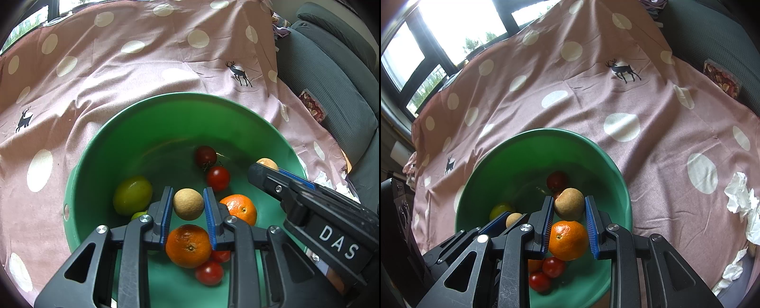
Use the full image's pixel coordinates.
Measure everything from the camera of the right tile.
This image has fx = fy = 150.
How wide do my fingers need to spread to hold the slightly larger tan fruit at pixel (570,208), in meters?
approximately 0.024 m

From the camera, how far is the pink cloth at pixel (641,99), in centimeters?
approximately 25.8 cm

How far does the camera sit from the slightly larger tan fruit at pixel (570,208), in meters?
approximately 0.108 m

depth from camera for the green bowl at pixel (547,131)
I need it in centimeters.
approximately 16.0 cm

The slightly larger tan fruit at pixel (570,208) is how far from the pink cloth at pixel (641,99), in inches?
approximately 10.6 in

